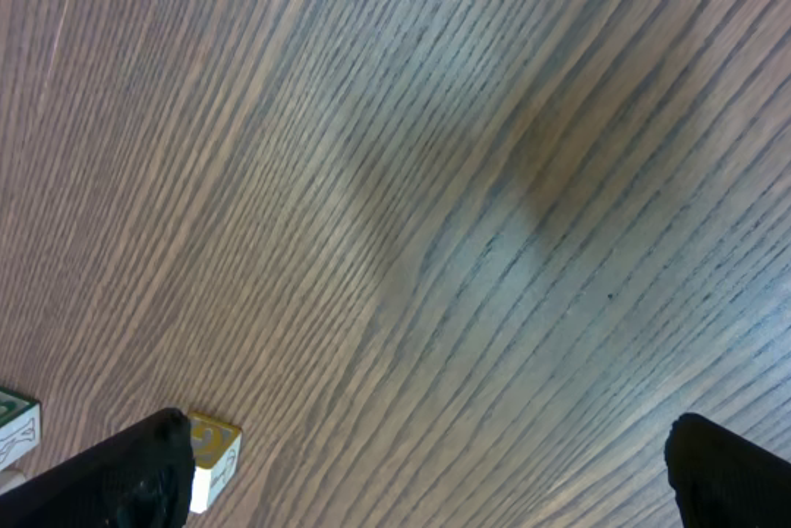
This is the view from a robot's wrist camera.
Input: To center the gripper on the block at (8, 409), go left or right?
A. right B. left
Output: B.
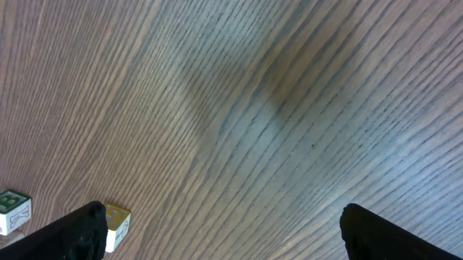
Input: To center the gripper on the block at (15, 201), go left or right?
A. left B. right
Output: A.
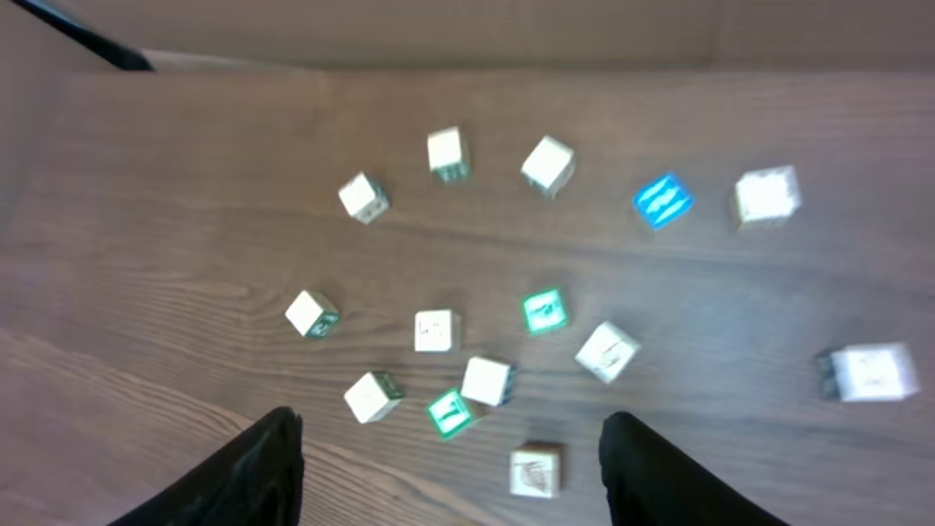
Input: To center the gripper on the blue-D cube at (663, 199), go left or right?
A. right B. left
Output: A.
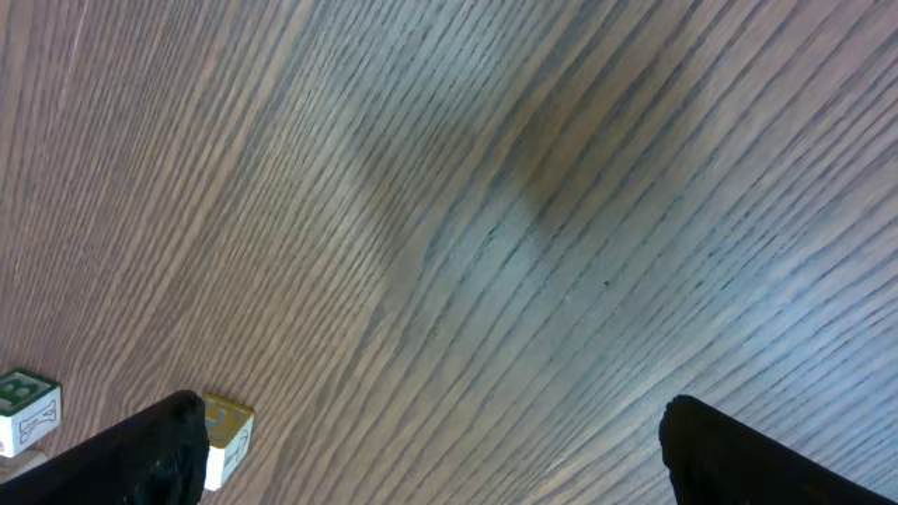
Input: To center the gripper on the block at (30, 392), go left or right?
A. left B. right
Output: A.
